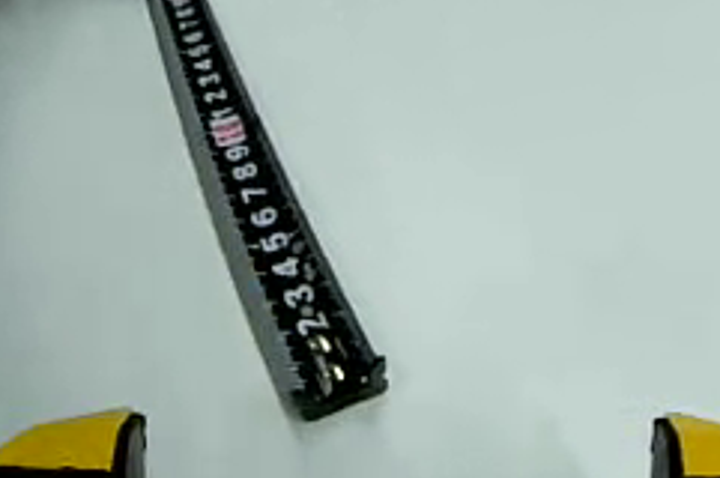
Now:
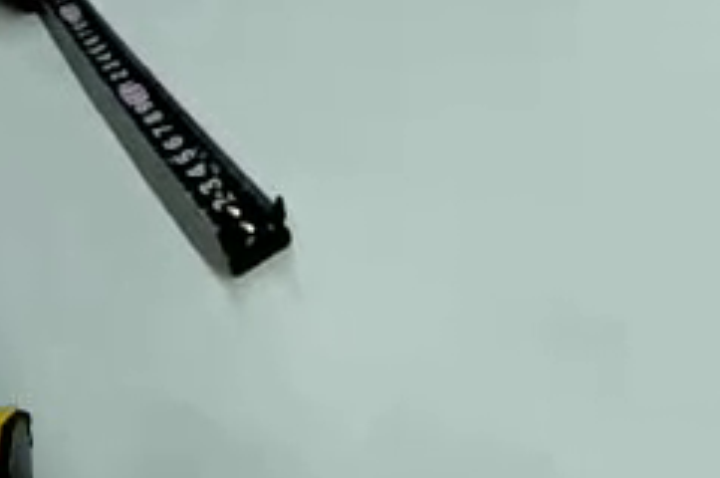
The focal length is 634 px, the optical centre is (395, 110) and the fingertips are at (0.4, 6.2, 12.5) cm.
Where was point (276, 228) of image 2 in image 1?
[368, 380]
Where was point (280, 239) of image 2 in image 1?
[370, 391]
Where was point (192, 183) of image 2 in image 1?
[277, 287]
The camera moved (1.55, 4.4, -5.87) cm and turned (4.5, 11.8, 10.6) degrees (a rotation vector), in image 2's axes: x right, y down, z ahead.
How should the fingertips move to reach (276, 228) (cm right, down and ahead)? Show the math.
In image 1: (368, 380)
Lens distortion: large, but it has little effect on this depth
With the camera's turn undone = (368, 380) rotated by (-4.5, -11.8, -10.6) degrees = (290, 461)
Disparity in y = 461 − 228 = 233 px
Pixels from centre = 461 − 110 = 351 px
Depth = (focal length × move down − pixels from centre × move ahead) ÷ disparity = (634 × 4.4 − 351 × (-5.87)) ÷ 233 = (2789.6 − (-2060.37)) ÷ 233 = 4849.97 ÷ 233 = 20.8 cm
Right of the camera ≈ -4.0 cm
Down from the camera ≈ 4.0 cm
From the fingertips = (right, down, depth) − fingertips = (-4.0, 4.0, 20.8) − (0.4, 6.2, 12.5) = (-4.4, -2.2, 8.3) cm
If I closed now, would that point be between the fingertips? no
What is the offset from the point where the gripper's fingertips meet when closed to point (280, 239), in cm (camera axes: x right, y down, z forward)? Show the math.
In image 1: (370, 391)
Lens distortion: large, but it has little effect on this depth
With the camera's turn undone = (370, 391) rotated by (-4.5, -11.8, -10.6) degrees = (294, 472)
Disparity in y = 472 − 239 = 233 px
Pixels from centre = 472 − 110 = 362 px
Depth = (focal length × move down − pixels from centre × move ahead) ÷ disparity = (634 × 4.4 − 362 × (-5.87)) ÷ 233 = (2789.6 − (-2124.94)) ÷ 233 = 4914.54 ÷ 233 = 21.1 cm
Right of the camera = (x − centre x) × depth ÷ focal length = (280 − 395) × 21.1 ÷ 634 = -3.8 cm
Down from the camera = (y − centre y) × depth ÷ focal length = (239 − 110) × 21.1 ÷ 634 = 4.3 cm
From the fingertips = (right, down, depth) − fingertips = (-3.8, 4.3, 21.1) − (0.4, 6.2, 12.5) = (-4.2, -1.9, 8.6) cm
If I closed now, would that point be between the fingertips? no
